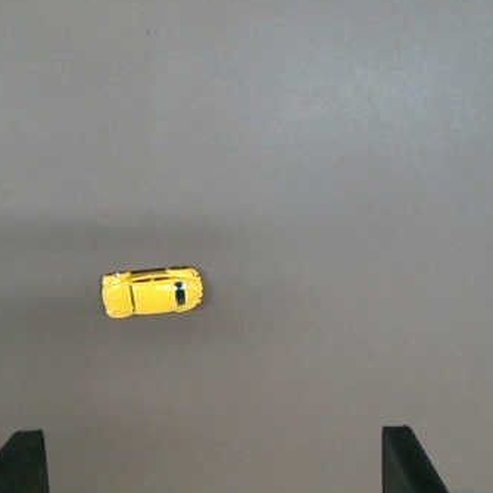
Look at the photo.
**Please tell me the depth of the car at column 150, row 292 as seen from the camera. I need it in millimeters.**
596 millimetres.

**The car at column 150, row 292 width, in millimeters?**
46 millimetres.

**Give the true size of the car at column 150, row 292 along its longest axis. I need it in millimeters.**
105 millimetres.

